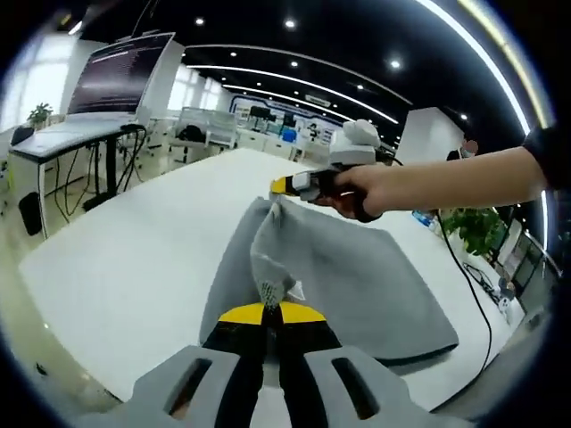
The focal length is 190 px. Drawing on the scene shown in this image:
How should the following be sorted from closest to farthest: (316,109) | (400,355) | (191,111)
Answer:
1. (400,355)
2. (191,111)
3. (316,109)

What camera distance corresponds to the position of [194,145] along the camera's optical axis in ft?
7.166

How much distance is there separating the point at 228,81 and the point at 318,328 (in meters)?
6.910

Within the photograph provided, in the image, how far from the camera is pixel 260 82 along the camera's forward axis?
4955mm

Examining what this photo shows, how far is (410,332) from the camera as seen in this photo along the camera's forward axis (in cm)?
17.5

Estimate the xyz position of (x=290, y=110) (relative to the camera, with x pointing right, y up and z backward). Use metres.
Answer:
(0.338, 3.409, -5.376)

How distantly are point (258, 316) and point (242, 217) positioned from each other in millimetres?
252

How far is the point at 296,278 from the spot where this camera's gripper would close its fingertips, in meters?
0.110

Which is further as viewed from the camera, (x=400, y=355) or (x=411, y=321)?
(x=411, y=321)

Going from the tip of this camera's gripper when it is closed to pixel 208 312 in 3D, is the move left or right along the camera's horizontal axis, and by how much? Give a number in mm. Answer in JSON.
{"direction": "left", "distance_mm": 63}

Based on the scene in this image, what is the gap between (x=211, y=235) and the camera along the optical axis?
257 mm

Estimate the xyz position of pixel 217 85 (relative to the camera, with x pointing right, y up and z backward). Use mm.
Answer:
(-2091, 4397, -4958)

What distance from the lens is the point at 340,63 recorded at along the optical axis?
284.5 cm

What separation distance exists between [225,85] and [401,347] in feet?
23.062

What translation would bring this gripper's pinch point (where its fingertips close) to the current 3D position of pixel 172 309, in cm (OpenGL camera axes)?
(-9.5, -3.5, -1.3)

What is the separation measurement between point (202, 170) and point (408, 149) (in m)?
4.175

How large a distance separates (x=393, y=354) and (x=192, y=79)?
20.577 feet

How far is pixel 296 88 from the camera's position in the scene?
16.316ft

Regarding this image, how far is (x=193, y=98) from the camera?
4.417 metres

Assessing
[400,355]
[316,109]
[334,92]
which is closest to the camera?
[400,355]

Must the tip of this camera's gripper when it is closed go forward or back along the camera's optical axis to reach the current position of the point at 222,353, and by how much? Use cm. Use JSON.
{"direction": "back", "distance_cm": 6.7}

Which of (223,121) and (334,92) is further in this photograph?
(334,92)

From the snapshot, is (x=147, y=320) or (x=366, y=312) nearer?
(x=147, y=320)

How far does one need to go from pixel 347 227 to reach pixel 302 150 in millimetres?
2572

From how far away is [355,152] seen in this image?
240 mm

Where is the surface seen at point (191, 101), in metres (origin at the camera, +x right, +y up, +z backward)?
(-2.620, 3.422, -4.399)

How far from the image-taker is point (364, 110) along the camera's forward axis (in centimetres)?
490.8
